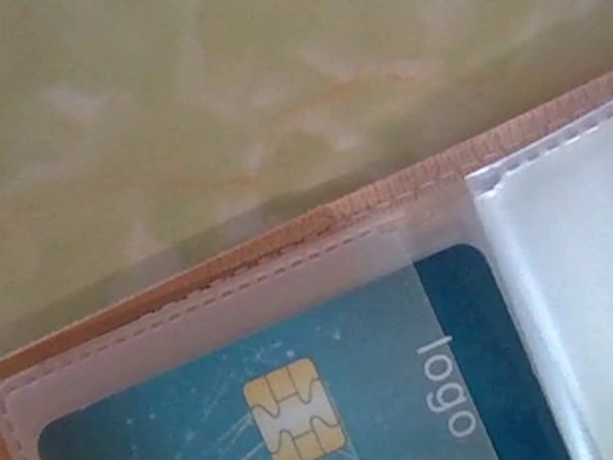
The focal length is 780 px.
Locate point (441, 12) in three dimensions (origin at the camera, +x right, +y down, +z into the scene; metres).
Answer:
(0.017, -0.027, 0.100)

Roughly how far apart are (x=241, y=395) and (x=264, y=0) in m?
0.049

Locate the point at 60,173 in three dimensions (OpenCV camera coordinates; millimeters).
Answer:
(-30, -7, 98)

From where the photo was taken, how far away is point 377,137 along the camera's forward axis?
99 millimetres

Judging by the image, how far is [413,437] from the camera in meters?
0.093

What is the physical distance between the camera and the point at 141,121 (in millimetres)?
99

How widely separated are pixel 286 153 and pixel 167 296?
0.91 inches

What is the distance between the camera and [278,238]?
0.317 ft

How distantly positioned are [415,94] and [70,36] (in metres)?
0.043

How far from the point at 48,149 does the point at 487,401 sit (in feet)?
0.204

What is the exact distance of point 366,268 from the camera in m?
0.095

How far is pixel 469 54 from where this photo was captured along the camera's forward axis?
10.0 cm

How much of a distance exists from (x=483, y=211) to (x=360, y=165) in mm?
16

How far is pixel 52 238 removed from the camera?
3.83 inches

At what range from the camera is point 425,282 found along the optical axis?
9.4 cm

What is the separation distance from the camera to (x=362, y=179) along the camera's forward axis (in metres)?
0.099

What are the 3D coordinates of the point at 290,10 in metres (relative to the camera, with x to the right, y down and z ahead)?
(-0.002, -0.027, 0.100)

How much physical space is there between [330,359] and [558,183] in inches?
1.35
